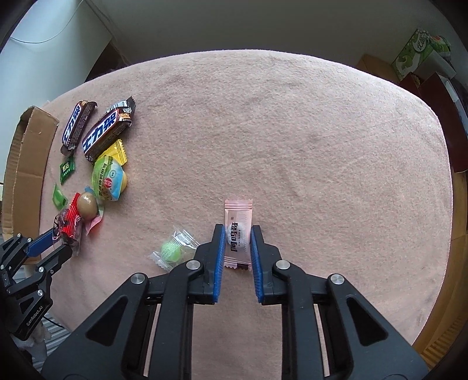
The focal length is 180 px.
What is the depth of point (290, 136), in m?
0.132
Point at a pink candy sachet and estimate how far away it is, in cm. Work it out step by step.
Location: (237, 216)
Edge pixels: (237, 268), (238, 199)
Apparent size = √((238 - 237)² + (268 - 199)²) = 69 px
Actual size ≈ 5.0 cm
Distance from the camera = focal length · actual size / apparent size = 180 · 5.0 / 69 = 13.0 cm
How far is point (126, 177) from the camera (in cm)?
13.3
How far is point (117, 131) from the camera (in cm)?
14.0
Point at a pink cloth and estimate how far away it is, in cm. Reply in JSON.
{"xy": [292, 131], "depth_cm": 13.2}
